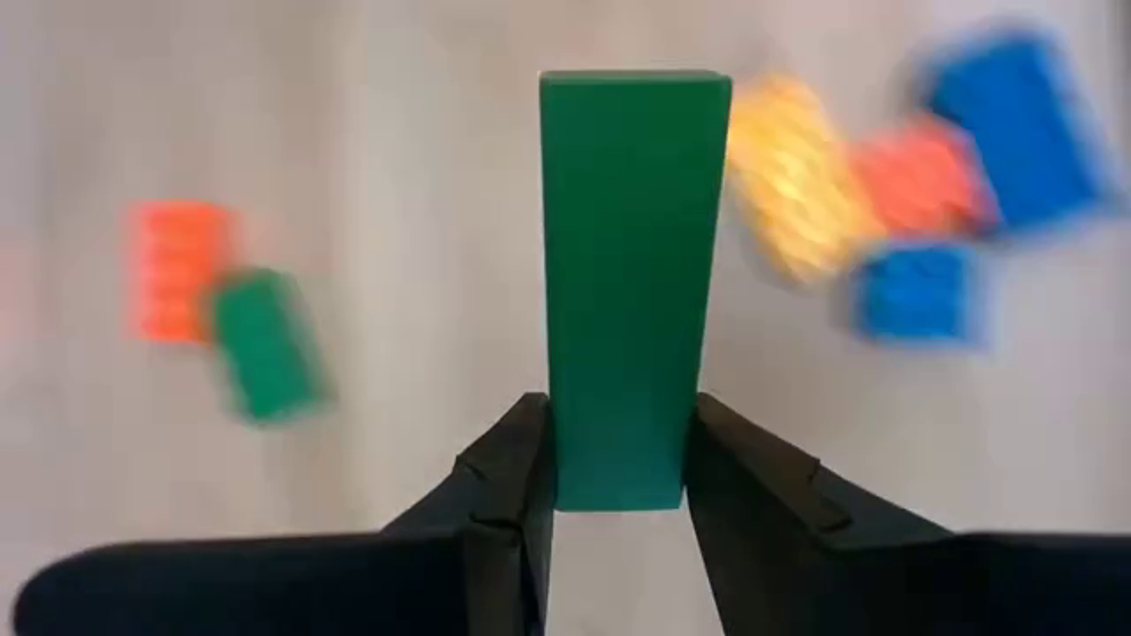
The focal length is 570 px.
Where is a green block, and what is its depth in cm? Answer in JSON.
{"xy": [260, 334], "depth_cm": 24.3}
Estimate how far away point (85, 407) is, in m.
0.292
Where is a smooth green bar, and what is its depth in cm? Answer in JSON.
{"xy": [633, 122], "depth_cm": 7.1}
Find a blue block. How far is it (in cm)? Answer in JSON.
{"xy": [1002, 96], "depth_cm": 17.5}
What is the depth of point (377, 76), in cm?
25.1
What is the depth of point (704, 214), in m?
0.076
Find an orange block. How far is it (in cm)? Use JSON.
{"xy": [182, 228], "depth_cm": 25.4}
